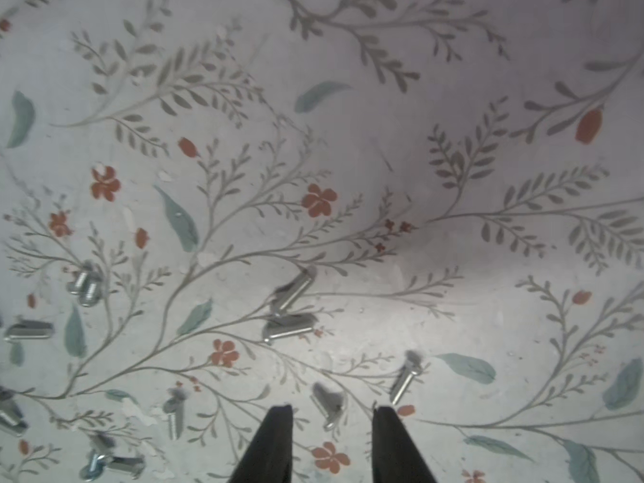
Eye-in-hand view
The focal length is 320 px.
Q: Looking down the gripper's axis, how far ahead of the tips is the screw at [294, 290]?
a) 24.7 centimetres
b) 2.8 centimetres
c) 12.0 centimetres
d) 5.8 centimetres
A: d
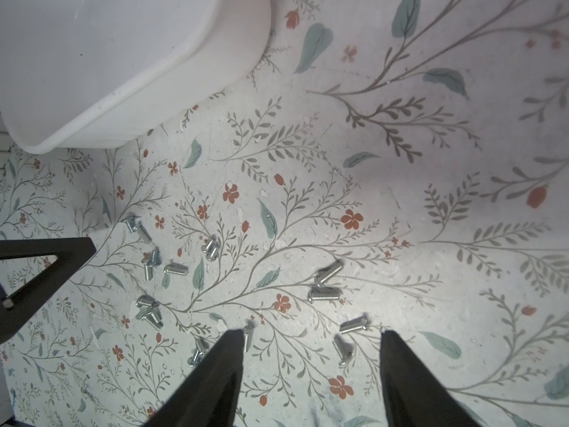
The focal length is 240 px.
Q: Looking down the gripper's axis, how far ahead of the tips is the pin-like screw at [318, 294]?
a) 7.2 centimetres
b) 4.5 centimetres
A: a
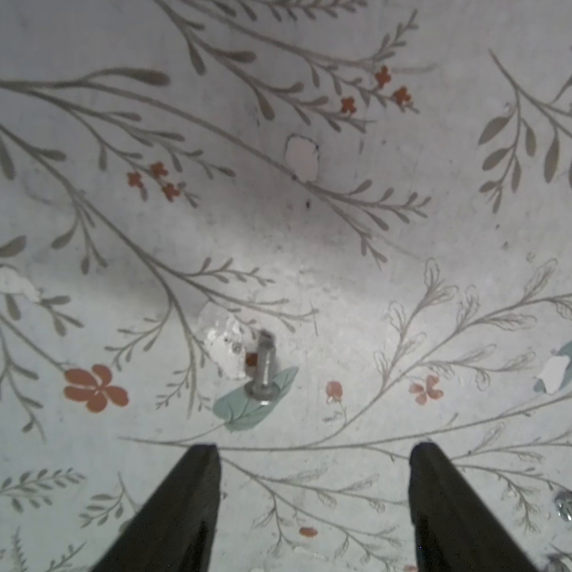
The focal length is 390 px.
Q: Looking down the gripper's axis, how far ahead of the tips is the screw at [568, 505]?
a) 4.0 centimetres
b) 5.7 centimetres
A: a
